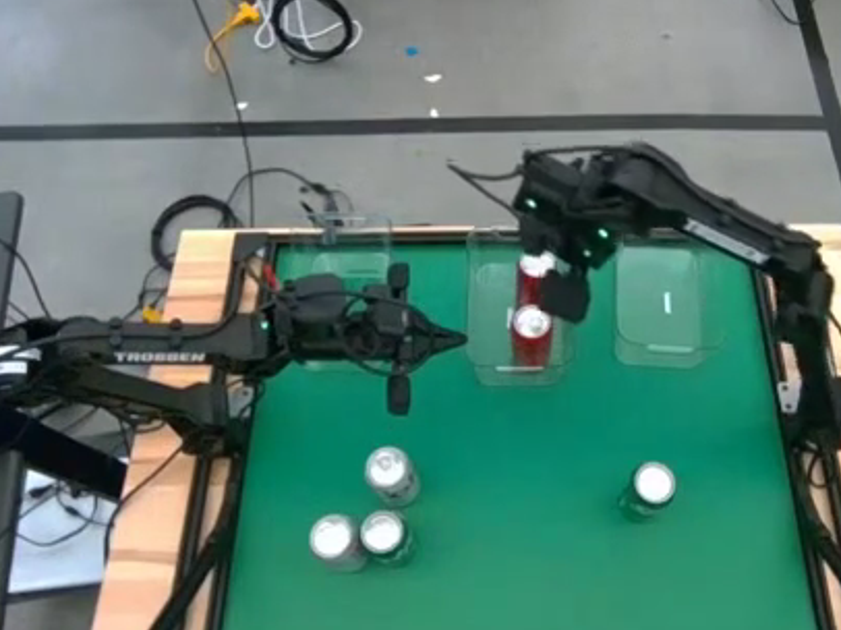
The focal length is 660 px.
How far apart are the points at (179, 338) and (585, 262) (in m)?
0.471
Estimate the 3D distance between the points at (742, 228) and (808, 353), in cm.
22.8
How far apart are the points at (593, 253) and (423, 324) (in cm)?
22.8
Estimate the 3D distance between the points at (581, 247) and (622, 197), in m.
0.130
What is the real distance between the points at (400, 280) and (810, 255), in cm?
46.9
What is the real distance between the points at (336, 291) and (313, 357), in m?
0.111
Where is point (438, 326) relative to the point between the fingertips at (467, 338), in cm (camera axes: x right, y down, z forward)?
-3.6, -1.6, -1.4
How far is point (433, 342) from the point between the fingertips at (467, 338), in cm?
4.7
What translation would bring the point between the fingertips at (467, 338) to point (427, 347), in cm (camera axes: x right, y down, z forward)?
-4.7, 1.0, -3.0
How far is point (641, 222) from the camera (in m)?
0.667
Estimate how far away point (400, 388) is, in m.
0.781
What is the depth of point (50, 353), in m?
0.729
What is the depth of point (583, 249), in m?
0.764
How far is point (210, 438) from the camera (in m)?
0.912
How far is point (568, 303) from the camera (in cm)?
78.6
